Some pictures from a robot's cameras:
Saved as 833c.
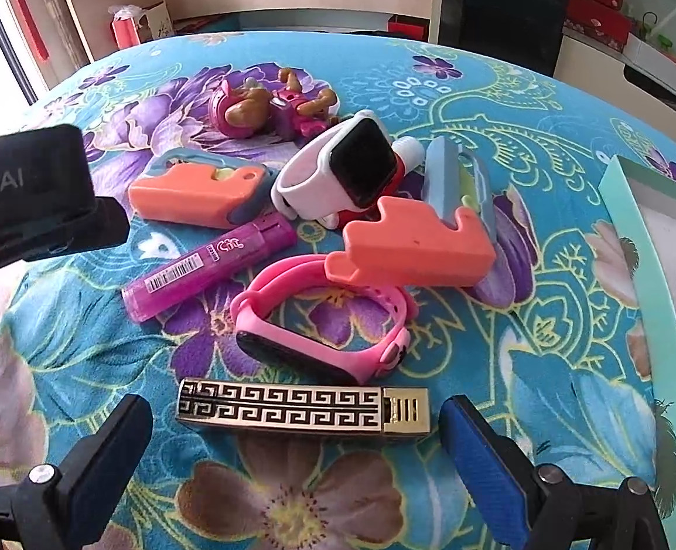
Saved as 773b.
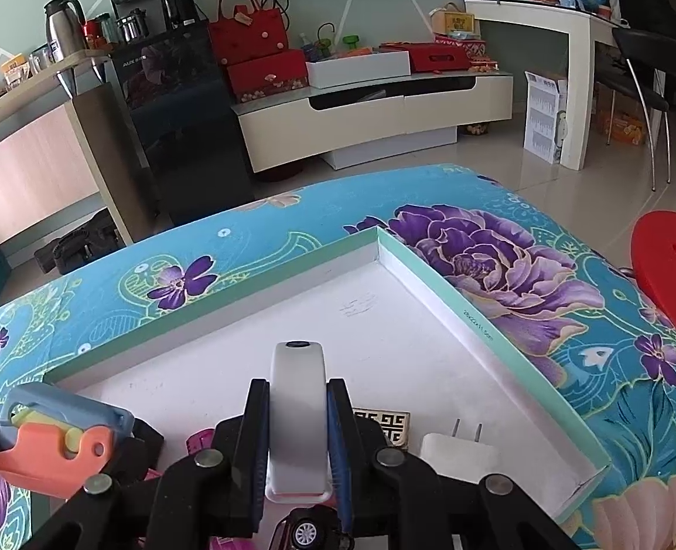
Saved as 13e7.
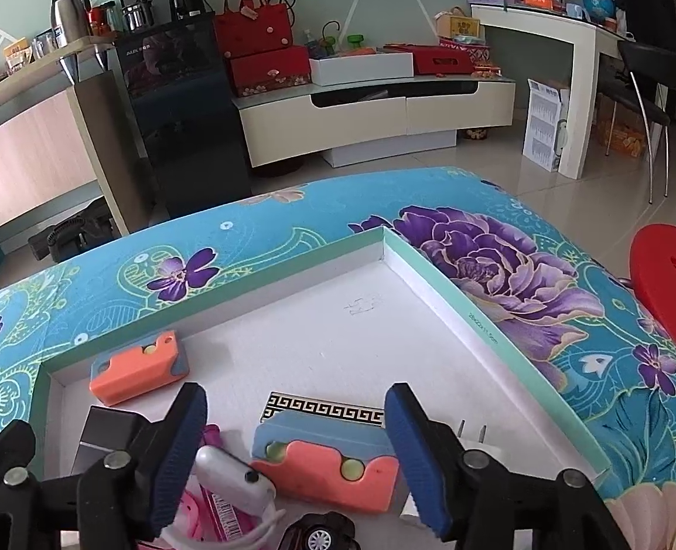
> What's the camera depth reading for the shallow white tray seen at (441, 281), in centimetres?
Approx. 23.2 centimeters.
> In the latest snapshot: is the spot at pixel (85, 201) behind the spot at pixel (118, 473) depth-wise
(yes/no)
Yes.
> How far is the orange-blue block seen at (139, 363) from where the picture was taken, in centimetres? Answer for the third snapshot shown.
Approx. 20.2 centimeters.
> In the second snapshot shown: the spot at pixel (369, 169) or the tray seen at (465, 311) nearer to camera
The tray seen at (465, 311).
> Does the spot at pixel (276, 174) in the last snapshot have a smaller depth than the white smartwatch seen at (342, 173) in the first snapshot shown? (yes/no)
No.
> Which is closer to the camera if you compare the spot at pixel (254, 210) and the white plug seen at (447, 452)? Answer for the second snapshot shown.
The white plug seen at (447, 452).
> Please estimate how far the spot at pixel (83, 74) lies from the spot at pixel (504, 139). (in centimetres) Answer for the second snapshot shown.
Approx. 196.9 centimeters.
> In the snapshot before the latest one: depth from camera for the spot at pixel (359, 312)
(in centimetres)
Approx. 25.1 centimeters.
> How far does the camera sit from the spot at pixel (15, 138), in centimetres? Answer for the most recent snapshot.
Approx. 86.9 centimeters.
